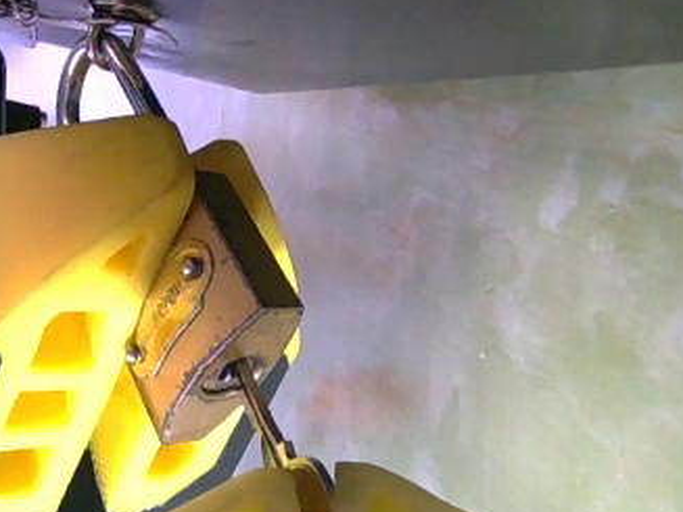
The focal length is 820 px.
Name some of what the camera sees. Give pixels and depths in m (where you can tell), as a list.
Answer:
- thin key (264,416)
- brass padlock (212,310): 0.107 m

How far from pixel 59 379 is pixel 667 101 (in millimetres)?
98

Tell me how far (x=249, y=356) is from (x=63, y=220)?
0.100 feet

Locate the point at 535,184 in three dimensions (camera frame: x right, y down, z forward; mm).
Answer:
(37, -14, 156)

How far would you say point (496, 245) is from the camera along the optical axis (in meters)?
0.169

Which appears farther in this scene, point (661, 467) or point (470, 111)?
point (470, 111)

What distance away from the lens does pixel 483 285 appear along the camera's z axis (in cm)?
17.3

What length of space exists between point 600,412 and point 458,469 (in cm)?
5.1

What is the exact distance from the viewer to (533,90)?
0.518 feet

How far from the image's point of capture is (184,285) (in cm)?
11.0

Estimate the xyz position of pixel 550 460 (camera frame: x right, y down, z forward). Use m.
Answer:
(0.037, 0.036, 0.150)

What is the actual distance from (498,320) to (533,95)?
0.045m

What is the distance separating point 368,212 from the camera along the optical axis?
0.762ft

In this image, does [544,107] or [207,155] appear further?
[544,107]

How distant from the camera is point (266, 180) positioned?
33.3 centimetres

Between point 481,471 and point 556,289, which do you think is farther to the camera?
point 481,471

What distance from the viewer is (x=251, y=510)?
8.2 cm

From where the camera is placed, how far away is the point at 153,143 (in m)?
0.110
